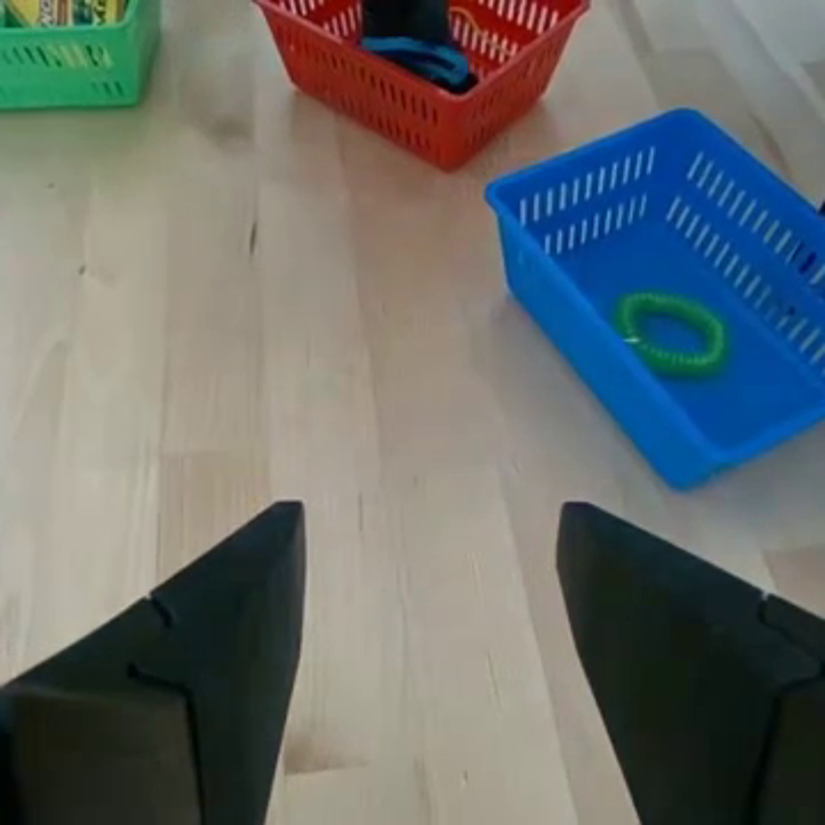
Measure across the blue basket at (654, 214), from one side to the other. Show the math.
Physical size ≈ 11.6 cm
Opposite edges: (581, 377), (803, 200)
Apparent size = √((803 − 581)² + (377 − 200)²) = 284 px
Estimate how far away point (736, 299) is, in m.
0.345
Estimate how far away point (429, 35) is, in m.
0.398
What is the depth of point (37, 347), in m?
0.354
